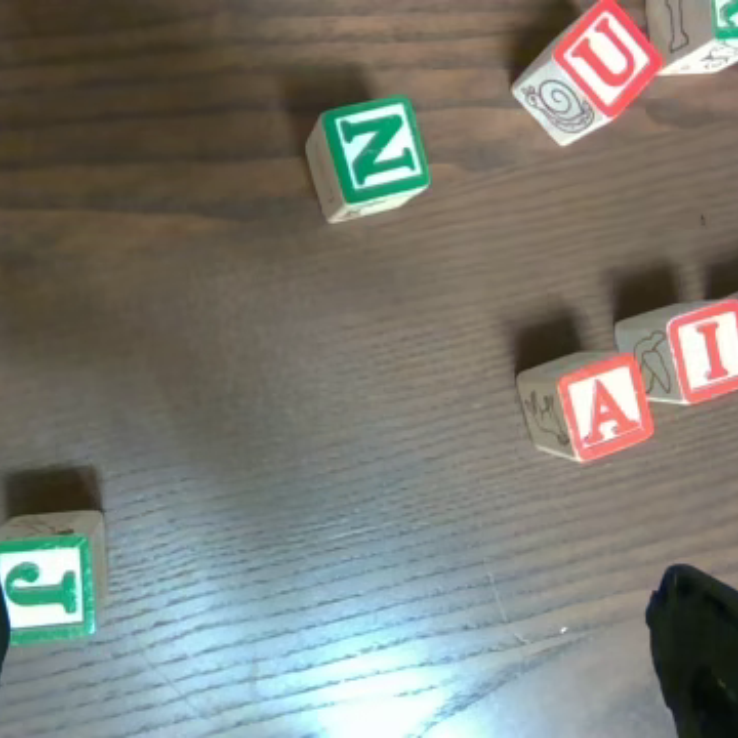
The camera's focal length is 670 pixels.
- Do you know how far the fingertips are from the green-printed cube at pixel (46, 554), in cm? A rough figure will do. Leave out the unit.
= 12
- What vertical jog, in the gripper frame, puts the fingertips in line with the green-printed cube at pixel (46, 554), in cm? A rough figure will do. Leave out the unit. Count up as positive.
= -6
